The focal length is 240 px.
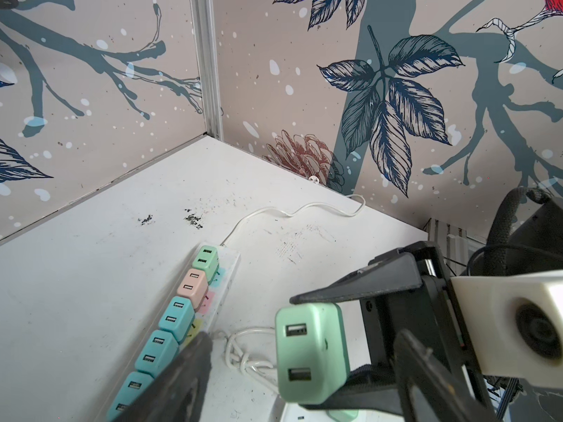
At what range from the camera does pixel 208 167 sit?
0.670 metres

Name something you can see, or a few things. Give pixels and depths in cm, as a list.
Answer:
- white power strip [230,278]: 41.8 cm
- green plug [311,350]: 11.6 cm

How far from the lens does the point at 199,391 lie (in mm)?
89

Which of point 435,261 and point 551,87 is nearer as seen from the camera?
point 435,261

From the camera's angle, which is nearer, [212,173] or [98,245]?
[98,245]

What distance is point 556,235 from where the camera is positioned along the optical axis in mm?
138

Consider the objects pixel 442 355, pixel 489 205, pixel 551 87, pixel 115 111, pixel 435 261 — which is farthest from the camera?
pixel 115 111

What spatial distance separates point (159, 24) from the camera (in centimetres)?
57.3

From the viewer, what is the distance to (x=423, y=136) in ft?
1.643

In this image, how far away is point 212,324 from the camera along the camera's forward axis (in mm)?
366

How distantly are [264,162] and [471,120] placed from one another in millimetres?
512

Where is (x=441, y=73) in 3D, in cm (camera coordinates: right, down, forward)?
(30.5, -24.6, 42.1)

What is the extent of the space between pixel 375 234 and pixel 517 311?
1.543ft

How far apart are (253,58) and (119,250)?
518mm

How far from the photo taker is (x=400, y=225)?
57.9 centimetres

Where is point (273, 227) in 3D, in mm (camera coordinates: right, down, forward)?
(-16, 34, 539)

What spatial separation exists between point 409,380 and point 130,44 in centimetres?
71.4

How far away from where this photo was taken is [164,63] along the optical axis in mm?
622
